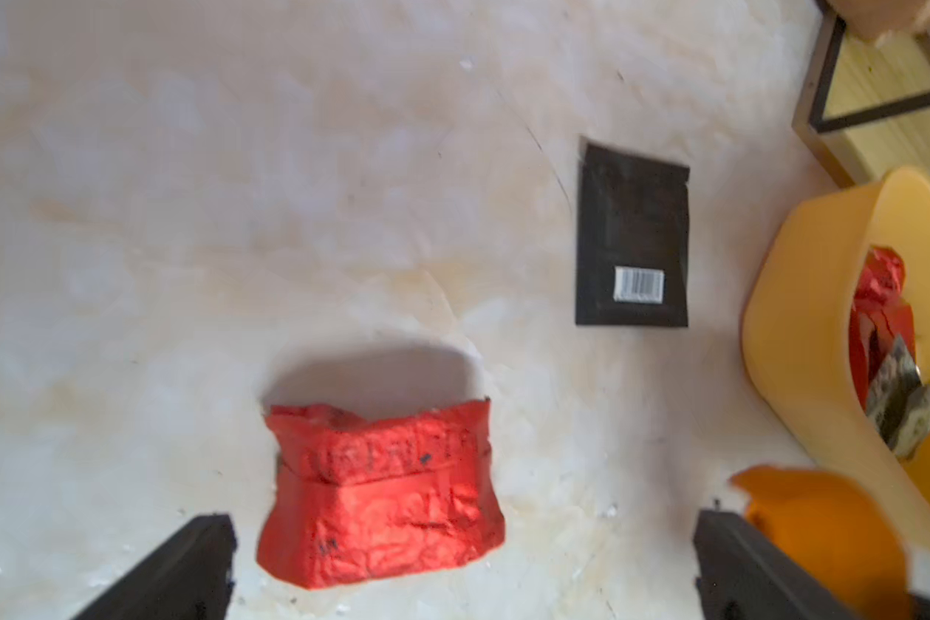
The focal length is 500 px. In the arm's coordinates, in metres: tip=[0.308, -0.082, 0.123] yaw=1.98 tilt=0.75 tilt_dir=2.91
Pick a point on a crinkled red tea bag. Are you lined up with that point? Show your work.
Crinkled red tea bag: pixel (383, 494)
Spot straight below the gripper: (339, 445)
Error right in the image ≈ 0.016 m
Error up in the image ≈ -0.018 m
Image right, in the arm's axes = (cos(yaw), sin(yaw)) = (cos(1.98), sin(1.98)) = (-0.398, 0.917)
Image up, in the arm's axes = (-sin(yaw), cos(yaw)) = (-0.917, -0.398)
Move = error right * image right + error up * image up = 0.016 * (-0.398, 0.917) + (-0.018) * (-0.917, -0.398) = (0.010, 0.022) m
Goal = tip + move = (0.308, -0.082) + (0.010, 0.022) = (0.318, -0.060) m
Length of the move = sqrt(0.010^2 + 0.022^2) = 0.024 m
Lined up (within 0.02 m)? 0.024 >= 0.02, so no
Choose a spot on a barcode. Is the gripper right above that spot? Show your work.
Barcode: pixel (640, 286)
Spot straight below the gripper: (339, 445)
Error right in the image ≈ 0.170 m
Error up in the image ≈ 0.055 m
Image right, in the arm's axes = (cos(yaw), sin(yaw)) = (cos(1.98), sin(1.98)) = (-0.398, 0.917)
Image up, in the arm's axes = (-sin(yaw), cos(yaw)) = (-0.917, -0.398)
Move = error right * image right + error up * image up = 0.170 * (-0.398, 0.917) + 0.055 * (-0.917, -0.398) = (-0.118, 0.134) m
Goal = tip + move = (0.308, -0.082) + (-0.118, 0.134) = (0.190, 0.052) m
Length of the move = sqrt((-0.118)^2 + 0.134^2) = 0.179 m
Lined up (within 0.02 m)? 0.179 >= 0.02, so no
